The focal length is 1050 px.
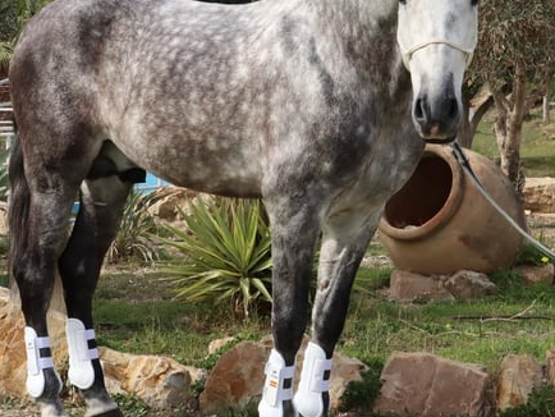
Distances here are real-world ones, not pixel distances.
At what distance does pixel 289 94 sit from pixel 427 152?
435cm

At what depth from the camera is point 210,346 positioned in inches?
239

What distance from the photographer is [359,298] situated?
7712 millimetres

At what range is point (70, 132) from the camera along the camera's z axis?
4614mm

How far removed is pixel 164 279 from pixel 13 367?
118 inches

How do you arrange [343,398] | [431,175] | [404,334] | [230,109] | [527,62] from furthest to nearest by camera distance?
1. [527,62]
2. [431,175]
3. [404,334]
4. [343,398]
5. [230,109]

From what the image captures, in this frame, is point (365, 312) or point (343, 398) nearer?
point (343, 398)

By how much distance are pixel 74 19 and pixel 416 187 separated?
4852mm

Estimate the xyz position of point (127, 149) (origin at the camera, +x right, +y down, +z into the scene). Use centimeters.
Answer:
(-65, -26, 454)

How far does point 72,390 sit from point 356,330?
223 cm

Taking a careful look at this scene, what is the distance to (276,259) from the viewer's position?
3.97m

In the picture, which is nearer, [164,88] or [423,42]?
[423,42]

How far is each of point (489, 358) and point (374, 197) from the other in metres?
2.31

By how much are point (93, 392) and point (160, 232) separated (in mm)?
5777

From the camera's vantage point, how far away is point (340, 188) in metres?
3.91

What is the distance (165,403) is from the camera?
5184 millimetres

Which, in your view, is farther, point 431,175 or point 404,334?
point 431,175

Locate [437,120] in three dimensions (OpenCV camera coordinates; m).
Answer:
(0.52, -0.29, 3.43)

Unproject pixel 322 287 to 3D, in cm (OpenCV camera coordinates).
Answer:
(18, 32, 429)

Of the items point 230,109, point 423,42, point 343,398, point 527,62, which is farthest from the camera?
point 527,62

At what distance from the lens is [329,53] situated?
3.92 metres

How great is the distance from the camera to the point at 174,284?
816 centimetres

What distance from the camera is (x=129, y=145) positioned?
14.8 ft
